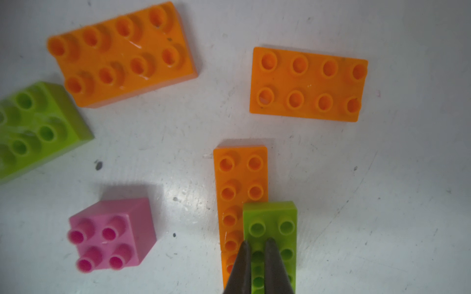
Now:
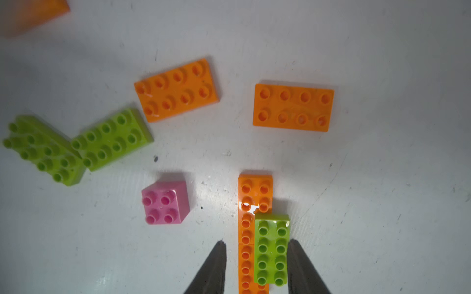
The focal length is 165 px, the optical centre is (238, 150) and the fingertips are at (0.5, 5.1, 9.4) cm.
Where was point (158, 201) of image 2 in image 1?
[97, 235]
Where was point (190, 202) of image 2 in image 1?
[157, 228]
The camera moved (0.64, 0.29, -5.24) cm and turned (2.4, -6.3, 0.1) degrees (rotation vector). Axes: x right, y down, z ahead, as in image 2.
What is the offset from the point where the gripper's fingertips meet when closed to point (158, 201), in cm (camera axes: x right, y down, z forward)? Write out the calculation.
Same point in image 1: (97, 235)
Lens distortion: small
Corrected for the turn = (97, 235) rotated by (-2.4, 6.3, -0.1) degrees = (123, 237)
Disparity in y = 237 - 201 = 36 px
Pixels from centre = 237 - 150 = 87 px
Depth = (focal length * move down - pixels from centre * move ahead) / disparity = (165 * 0.29 - 87 * (-5.24)) / 36 = (47.85 - (-455.88)) / 36 = 503.73 / 36 = 14.0 cm
Right of the camera ~ -6.8 cm
Down from the camera ~ 4.1 cm
From the fingertips = (right, down, depth) - fingertips = (-6.8, 4.1, 14.0) - (0.5, 5.1, 9.4) = (-7.3, -1.0, 4.6) cm
Is that point where the fingertips would close? no
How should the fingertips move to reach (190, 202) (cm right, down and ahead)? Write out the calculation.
Same point in image 1: (157, 228)
Lens distortion: small
Corrected for the turn = (157, 228) rotated by (-2.4, 6.3, -0.1) degrees = (177, 233)
Disparity in y = 233 - 202 = 31 px
Pixels from centre = 233 - 150 = 83 px
Depth = (focal length * move down - pixels from centre * move ahead) / disparity = (165 * 0.29 - 83 * (-5.24)) / 31 = (47.85 - (-434.92)) / 31 = 482.77 / 31 = 15.6 cm
Right of the camera ~ -4.5 cm
Down from the camera ~ 4.6 cm
From the fingertips = (right, down, depth) - fingertips = (-4.5, 4.6, 15.6) - (0.5, 5.1, 9.4) = (-5.0, -0.5, 6.2) cm
Is that point where the fingertips would close? no
